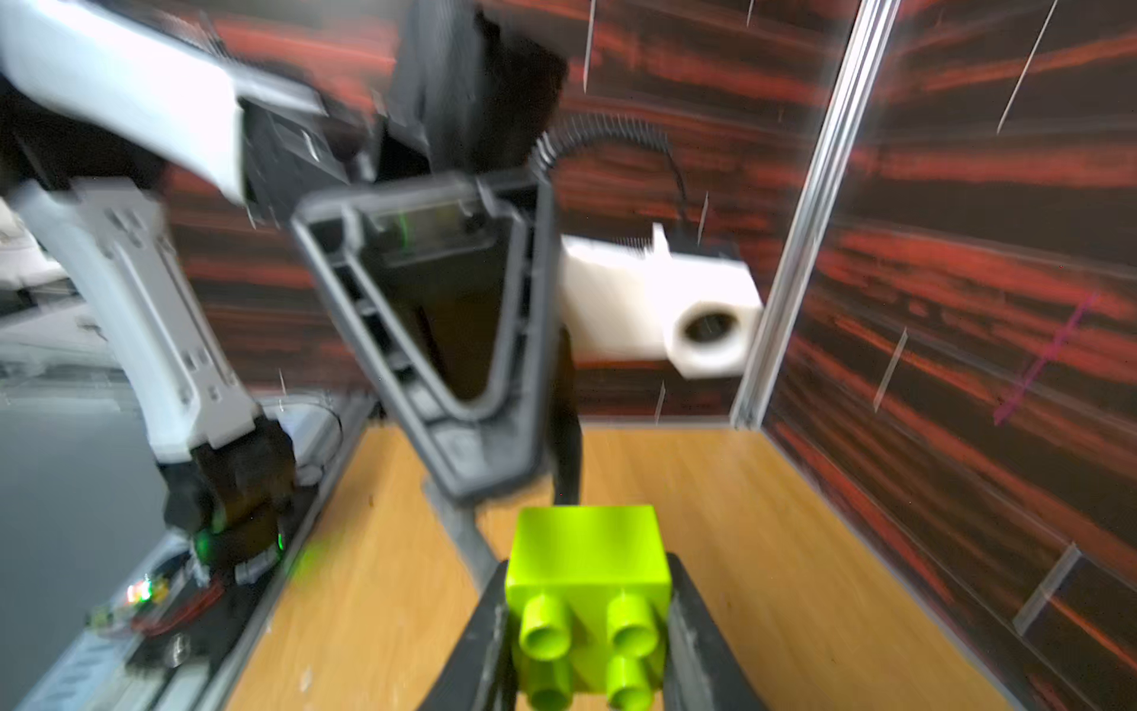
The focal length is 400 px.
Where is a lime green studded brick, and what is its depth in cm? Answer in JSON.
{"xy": [590, 576], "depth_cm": 7.8}
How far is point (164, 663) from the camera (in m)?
0.324
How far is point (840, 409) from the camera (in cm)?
63.3
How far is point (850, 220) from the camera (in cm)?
63.5
